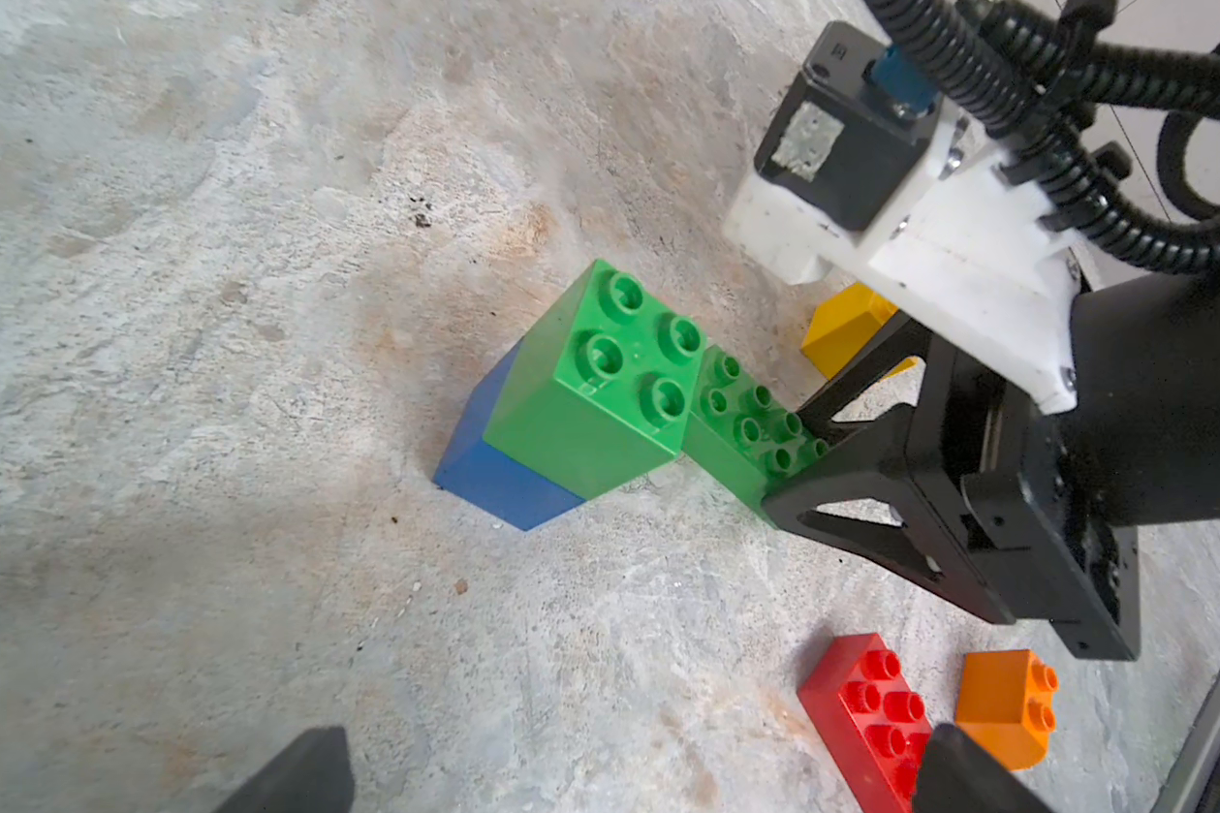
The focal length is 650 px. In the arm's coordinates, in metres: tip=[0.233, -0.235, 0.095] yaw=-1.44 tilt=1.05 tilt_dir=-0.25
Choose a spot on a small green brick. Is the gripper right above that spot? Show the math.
Small green brick: pixel (590, 413)
Spot straight below the gripper: (446, 745)
Offset right in the image ≈ -0.002 m
Offset up in the image ≈ 0.054 m
Image right, in the arm's axes = (cos(yaw), sin(yaw)) = (cos(-1.44), sin(-1.44)) = (0.130, -0.991)
Image up, in the arm's axes = (-sin(yaw), cos(yaw)) = (0.991, 0.130)
Move = offset right · image right + offset up · image up = -0.002 · (0.130, -0.991) + 0.054 · (0.991, 0.130) = (0.053, 0.009) m
Target = tip + move = (0.233, -0.235) + (0.053, 0.009) = (0.286, -0.226) m
Length of the move = √(0.053² + 0.009²) = 0.054 m
Lined up (within 0.02 m)? 0.054 ≥ 0.02, so no
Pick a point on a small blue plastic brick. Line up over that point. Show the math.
Small blue plastic brick: pixel (480, 474)
Spot straight below the gripper: (446, 745)
Offset right in the image ≈ -0.006 m, ignoring height (the point only appears right of the landing spot because of the viewpoint)
Offset up in the image ≈ 0.056 m
Image right, in the arm's axes = (cos(yaw), sin(yaw)) = (cos(-1.44), sin(-1.44)) = (0.130, -0.991)
Image up, in the arm's axes = (-sin(yaw), cos(yaw)) = (0.991, 0.130)
Move = offset right · image right + offset up · image up = -0.006 · (0.130, -0.991) + 0.056 · (0.991, 0.130) = (0.055, 0.013) m
Target = tip + move = (0.233, -0.235) + (0.055, 0.013) = (0.288, -0.222) m
Length of the move = √(0.055² + 0.013²) = 0.057 m
Already lined up (within 0.02 m)? 0.057 ≥ 0.02, so no
